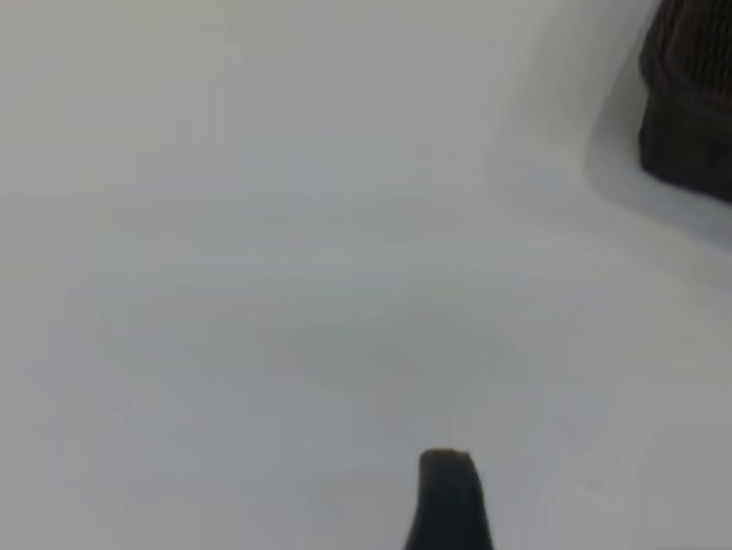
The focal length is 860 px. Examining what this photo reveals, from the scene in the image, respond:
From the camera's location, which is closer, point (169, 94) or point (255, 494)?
point (255, 494)

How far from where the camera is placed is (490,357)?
0.528 m

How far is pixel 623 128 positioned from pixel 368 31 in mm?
195

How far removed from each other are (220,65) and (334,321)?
21.9cm

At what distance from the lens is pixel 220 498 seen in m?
0.490

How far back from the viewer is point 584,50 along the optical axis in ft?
2.084

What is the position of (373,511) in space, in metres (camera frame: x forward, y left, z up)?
(0.486, -0.004, -0.134)

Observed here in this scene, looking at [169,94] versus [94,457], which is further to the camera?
[169,94]

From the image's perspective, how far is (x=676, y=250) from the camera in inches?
22.07

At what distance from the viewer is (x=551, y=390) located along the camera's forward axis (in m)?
0.518

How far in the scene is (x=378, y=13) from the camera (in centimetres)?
65.3

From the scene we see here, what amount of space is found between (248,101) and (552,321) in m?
0.262

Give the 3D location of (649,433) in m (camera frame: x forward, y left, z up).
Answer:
(0.506, -0.164, -0.092)

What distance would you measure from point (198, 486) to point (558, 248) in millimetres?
269

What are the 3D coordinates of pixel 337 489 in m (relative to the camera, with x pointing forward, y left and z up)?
(0.492, 0.016, -0.123)

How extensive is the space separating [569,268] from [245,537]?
0.851 ft

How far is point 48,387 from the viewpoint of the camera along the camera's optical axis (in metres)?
0.521

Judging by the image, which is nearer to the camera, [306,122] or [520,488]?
[520,488]

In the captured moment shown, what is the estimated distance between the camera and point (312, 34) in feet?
2.114

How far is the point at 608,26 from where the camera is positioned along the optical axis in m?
0.645

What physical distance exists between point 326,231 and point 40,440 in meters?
0.217
